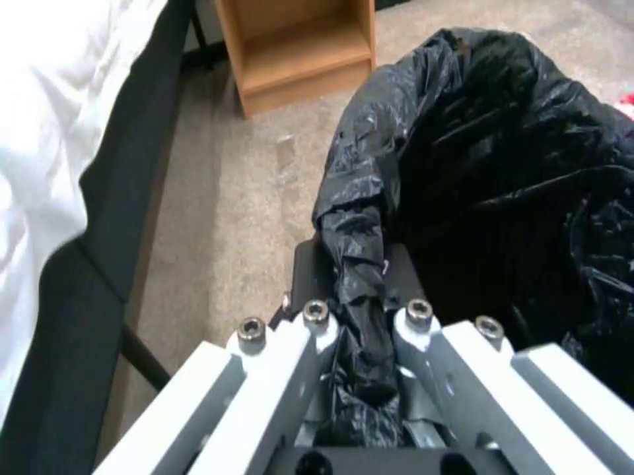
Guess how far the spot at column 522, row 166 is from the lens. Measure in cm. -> The spot at column 522, row 166 sits about 17 cm away.
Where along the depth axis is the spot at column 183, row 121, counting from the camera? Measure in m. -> About 0.98 m from the camera.
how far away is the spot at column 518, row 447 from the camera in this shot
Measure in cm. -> Approximately 6 cm.
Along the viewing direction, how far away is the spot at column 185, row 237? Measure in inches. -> Roughly 28 in from the viewpoint.
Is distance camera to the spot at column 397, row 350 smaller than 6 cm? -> No
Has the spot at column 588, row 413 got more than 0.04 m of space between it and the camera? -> Yes
